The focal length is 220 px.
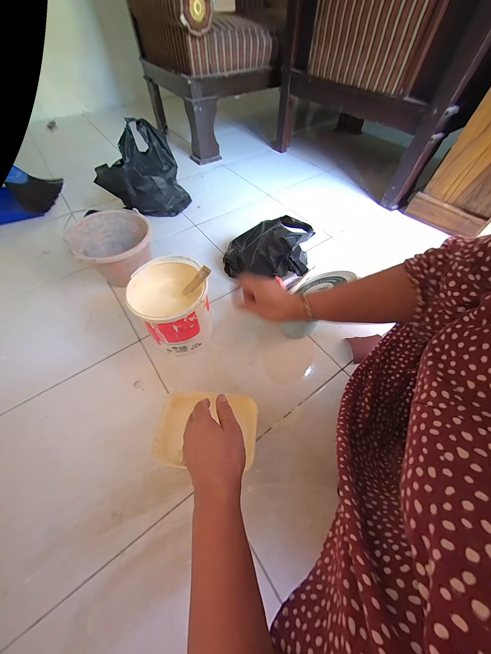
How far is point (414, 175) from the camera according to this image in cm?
84.9

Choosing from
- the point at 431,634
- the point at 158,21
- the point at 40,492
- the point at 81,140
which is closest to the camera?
the point at 431,634

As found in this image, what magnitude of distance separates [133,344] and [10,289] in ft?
1.58

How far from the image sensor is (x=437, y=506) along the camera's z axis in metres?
0.15

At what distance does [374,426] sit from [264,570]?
1.023 feet

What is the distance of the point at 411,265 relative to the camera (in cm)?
30.7

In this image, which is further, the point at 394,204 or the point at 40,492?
the point at 394,204

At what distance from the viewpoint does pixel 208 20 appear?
79.5 cm

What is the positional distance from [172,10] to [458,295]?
1346mm

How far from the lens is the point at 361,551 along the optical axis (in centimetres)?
19.4

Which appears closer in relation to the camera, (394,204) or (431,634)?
(431,634)

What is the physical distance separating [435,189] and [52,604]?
1463mm

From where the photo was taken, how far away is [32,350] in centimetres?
62.7

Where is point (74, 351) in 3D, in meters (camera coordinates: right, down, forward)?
(-0.493, 0.070, 0.641)

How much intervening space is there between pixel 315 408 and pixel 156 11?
5.041 feet

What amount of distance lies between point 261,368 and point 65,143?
1825mm

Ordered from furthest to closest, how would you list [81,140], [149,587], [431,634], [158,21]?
[81,140], [158,21], [149,587], [431,634]

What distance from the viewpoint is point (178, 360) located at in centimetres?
59.7

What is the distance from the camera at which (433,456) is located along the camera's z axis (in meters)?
0.17

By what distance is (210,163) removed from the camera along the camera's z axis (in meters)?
1.17

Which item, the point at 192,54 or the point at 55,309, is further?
the point at 192,54

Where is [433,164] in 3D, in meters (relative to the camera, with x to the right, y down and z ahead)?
(0.961, -0.830, 1.133)

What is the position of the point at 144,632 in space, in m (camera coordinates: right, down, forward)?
(-0.159, 0.482, 0.350)
